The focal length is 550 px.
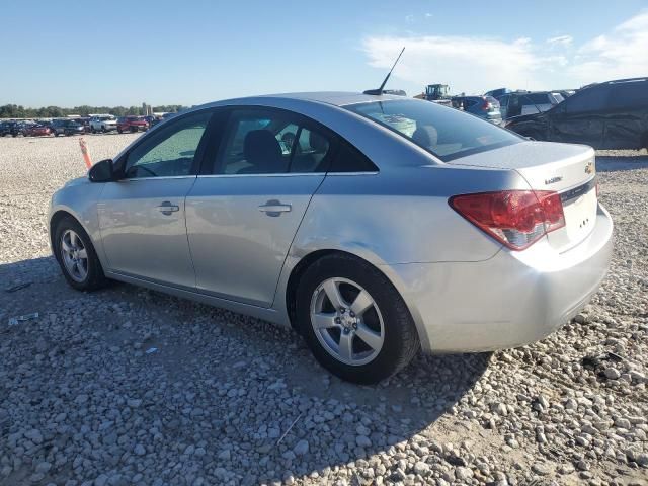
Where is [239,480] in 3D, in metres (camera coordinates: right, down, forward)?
(-0.38, 1.06, 2.43)

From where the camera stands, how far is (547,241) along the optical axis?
8.64ft

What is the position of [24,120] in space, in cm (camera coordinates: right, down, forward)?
(-2961, -1208, 5409)

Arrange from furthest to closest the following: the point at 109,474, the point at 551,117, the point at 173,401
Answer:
the point at 551,117
the point at 173,401
the point at 109,474

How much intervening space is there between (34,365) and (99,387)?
652 millimetres

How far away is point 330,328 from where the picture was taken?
3174 millimetres

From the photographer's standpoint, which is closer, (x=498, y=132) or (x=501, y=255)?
(x=501, y=255)

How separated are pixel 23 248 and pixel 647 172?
1105 cm

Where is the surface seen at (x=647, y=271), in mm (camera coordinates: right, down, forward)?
(2846, 254, 4809)

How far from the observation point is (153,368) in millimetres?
3477

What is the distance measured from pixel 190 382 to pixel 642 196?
770cm

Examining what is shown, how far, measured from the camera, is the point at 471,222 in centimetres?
256

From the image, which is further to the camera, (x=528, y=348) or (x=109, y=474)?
(x=528, y=348)

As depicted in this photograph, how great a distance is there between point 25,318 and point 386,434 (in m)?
3.13

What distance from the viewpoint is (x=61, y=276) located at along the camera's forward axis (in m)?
5.38

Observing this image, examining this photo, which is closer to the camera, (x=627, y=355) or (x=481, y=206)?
(x=481, y=206)

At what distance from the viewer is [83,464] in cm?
258

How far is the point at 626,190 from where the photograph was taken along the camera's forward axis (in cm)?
894

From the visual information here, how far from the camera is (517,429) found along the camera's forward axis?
2.70 metres

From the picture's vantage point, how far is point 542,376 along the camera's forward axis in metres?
3.16

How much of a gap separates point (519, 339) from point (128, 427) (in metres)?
2.04

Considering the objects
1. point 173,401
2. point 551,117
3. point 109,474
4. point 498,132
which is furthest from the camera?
point 551,117

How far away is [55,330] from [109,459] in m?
1.81
